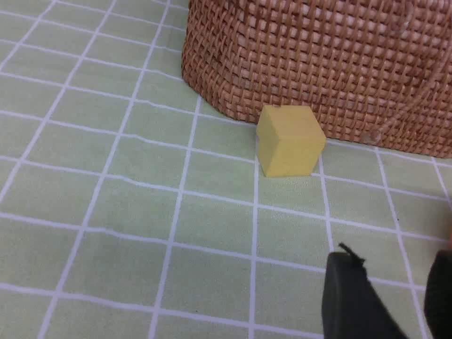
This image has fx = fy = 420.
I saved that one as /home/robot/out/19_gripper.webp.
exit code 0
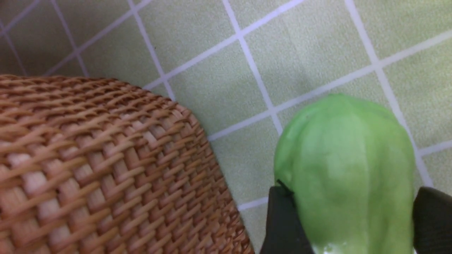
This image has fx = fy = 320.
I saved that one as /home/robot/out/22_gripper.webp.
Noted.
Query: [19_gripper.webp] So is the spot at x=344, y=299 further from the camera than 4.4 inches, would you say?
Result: no
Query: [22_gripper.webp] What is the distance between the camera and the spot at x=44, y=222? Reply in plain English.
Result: Depth: 3.4 inches.
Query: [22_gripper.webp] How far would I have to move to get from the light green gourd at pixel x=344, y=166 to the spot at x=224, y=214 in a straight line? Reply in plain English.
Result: approx 2.7 inches
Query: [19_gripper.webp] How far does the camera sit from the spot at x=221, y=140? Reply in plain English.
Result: Depth: 12.0 inches.
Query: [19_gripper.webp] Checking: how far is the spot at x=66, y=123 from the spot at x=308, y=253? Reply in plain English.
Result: Somewhere around 6.9 inches.
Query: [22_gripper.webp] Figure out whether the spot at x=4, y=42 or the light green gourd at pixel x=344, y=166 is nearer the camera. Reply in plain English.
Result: That's the light green gourd at pixel x=344, y=166.
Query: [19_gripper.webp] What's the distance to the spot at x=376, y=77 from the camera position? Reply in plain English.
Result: Somewhere near 11.0 inches.
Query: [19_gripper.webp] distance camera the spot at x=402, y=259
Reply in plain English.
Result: It's 10.2 inches away.
